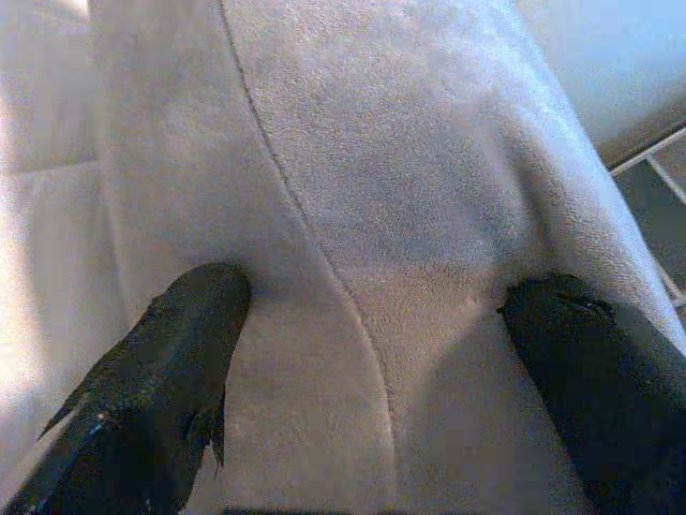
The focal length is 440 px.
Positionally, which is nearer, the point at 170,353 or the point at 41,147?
the point at 170,353

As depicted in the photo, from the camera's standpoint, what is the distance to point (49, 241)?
16.9cm

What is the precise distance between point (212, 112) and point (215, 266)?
34mm

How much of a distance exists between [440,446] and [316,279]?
45mm

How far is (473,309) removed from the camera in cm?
9.6

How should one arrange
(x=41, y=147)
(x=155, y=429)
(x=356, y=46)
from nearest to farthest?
(x=155, y=429), (x=356, y=46), (x=41, y=147)

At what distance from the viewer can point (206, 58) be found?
9.5 cm

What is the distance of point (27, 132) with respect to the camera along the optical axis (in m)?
0.19

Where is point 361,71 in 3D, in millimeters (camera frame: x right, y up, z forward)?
(4, 39, 89)

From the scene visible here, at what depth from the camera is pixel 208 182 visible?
97 millimetres

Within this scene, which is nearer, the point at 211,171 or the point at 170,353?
the point at 170,353

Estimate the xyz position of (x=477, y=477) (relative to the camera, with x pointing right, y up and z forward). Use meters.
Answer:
(0.027, -0.044, 0.088)

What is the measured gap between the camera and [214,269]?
0.09 metres

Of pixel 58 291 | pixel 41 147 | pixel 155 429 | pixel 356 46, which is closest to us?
pixel 155 429

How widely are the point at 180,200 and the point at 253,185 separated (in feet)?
0.06

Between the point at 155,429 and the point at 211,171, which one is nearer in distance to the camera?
the point at 155,429

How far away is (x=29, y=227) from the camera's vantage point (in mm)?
168

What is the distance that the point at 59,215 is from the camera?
6.92 inches

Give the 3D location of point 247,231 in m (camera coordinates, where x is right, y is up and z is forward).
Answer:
(-0.022, 0.006, 0.097)

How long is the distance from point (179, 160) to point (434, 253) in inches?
2.39

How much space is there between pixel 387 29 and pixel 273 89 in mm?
26

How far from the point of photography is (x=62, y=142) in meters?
0.20

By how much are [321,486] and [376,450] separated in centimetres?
1.5
